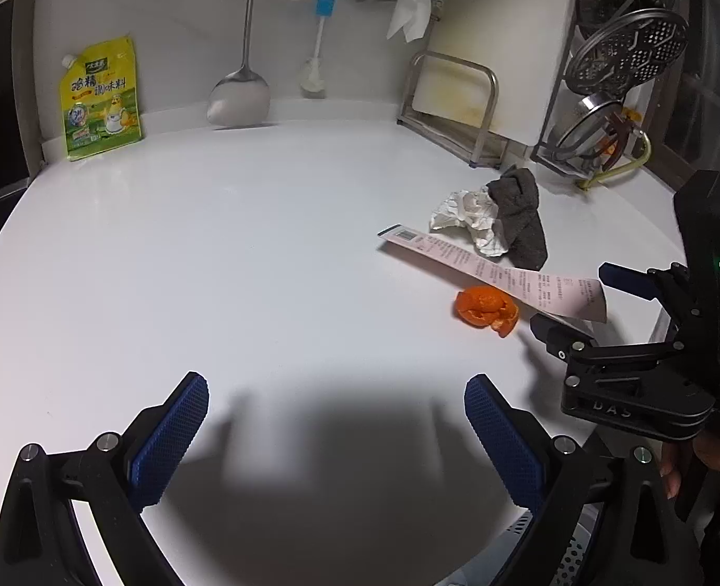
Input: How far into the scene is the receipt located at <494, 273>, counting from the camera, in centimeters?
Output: I'd estimate 22.3 cm.
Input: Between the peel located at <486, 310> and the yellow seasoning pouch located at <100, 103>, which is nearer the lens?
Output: The peel is closer.
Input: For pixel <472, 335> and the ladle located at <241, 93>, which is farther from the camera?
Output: Farther: the ladle located at <241, 93>
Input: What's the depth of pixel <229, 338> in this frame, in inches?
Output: Approximately 6.6 in.
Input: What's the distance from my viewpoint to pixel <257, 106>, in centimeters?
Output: 40.0 cm or so.
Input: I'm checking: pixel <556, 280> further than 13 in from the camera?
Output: No.
